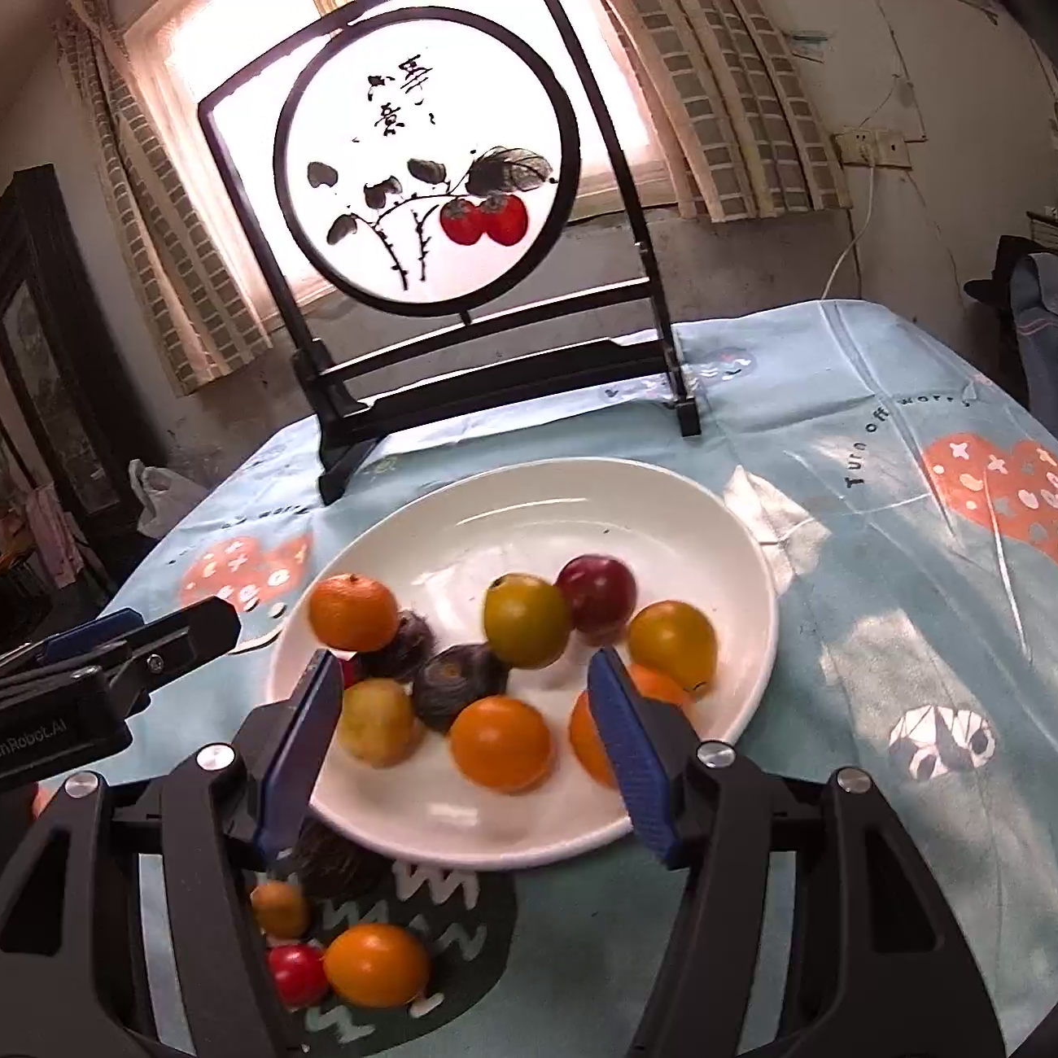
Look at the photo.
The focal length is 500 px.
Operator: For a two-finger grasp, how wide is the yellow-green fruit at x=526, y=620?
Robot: About 0.038 meters
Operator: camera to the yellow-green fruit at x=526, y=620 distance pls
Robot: About 0.200 meters
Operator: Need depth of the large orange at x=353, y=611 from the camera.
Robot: About 0.225 meters
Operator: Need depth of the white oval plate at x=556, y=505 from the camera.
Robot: About 0.316 meters
